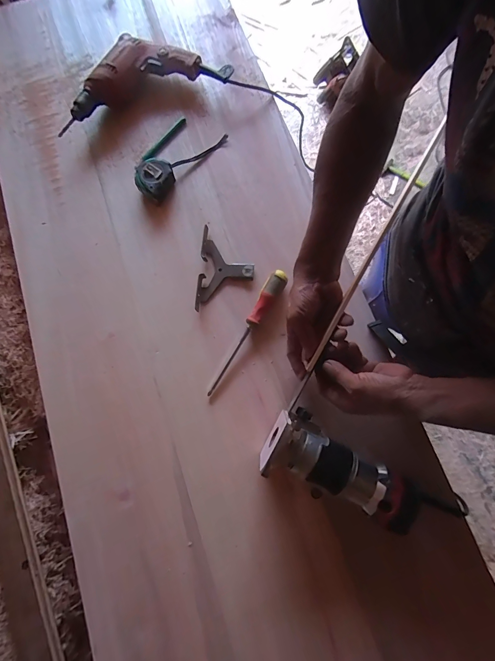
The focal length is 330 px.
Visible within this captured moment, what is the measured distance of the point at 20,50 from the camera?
704 millimetres

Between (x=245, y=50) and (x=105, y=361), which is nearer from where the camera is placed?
(x=105, y=361)

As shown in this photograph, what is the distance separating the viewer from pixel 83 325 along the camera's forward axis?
55.8cm

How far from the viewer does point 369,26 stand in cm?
29.3

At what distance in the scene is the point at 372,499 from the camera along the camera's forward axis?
433mm

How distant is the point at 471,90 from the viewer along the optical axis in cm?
23.7

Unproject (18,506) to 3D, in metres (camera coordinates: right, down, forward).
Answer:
(-0.357, 0.274, 0.511)

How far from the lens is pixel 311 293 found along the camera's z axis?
456 mm

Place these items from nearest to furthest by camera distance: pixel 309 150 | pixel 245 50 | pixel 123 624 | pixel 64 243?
1. pixel 123 624
2. pixel 64 243
3. pixel 245 50
4. pixel 309 150

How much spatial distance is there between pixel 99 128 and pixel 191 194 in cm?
23.9

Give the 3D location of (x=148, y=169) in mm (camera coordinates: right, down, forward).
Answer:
(-180, -292, 593)

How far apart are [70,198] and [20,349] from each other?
29.3 centimetres

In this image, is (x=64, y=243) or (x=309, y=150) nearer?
(x=64, y=243)

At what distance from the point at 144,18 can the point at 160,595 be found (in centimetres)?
109.8

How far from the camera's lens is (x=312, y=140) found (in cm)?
153.5

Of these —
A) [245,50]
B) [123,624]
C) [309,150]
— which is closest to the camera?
[123,624]

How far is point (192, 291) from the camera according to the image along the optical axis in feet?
1.89

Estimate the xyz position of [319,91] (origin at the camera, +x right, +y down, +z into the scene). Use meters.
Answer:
(0.349, -1.155, 1.581)

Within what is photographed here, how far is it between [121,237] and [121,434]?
35.0 centimetres

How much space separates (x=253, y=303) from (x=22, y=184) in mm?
500

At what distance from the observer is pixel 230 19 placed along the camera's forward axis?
28.47 inches

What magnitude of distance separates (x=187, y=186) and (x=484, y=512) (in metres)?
1.37

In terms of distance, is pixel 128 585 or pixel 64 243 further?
pixel 64 243
